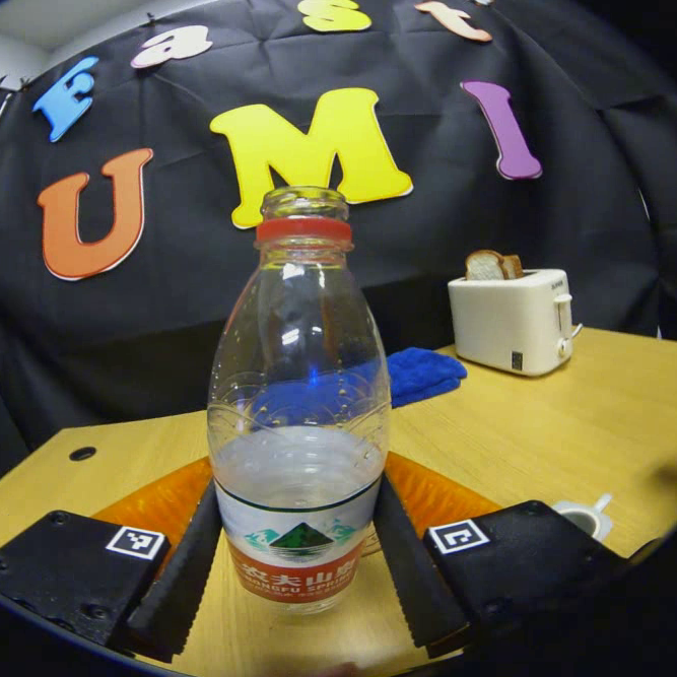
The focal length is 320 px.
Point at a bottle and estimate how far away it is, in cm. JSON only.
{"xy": [298, 397], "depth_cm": 8.2}
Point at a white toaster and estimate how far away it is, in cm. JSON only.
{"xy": [511, 314], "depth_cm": 38.2}
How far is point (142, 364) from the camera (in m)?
0.537
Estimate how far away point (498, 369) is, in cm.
43.0
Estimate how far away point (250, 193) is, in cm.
51.0
